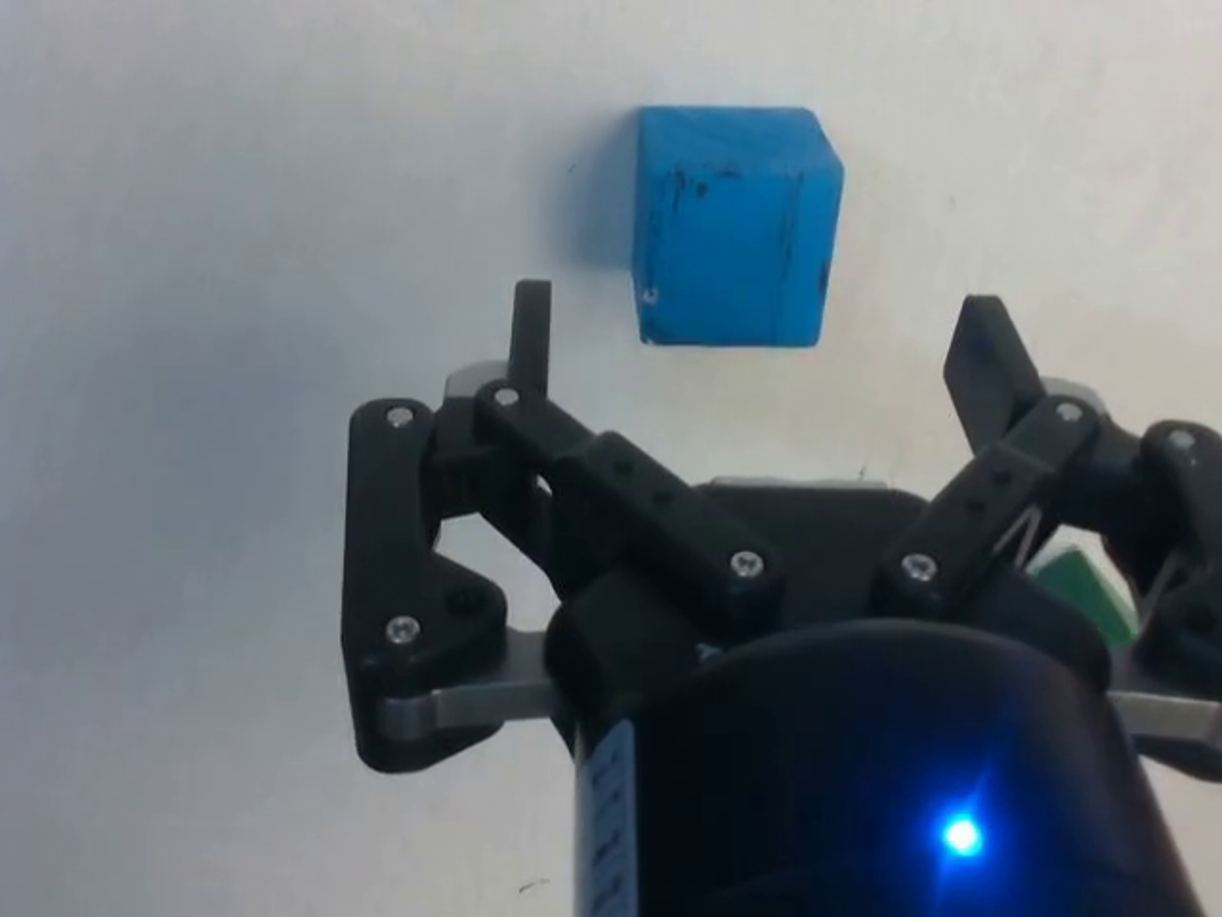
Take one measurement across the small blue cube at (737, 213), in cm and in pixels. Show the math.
Actual size: about 6.8 cm
Edges: (733, 344), (741, 107)
Apparent size = sqrt((741 - 733)^2 + (344 - 107)^2) = 237 px
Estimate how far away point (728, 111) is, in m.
0.32
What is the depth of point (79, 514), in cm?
39.5
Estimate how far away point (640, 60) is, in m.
0.32
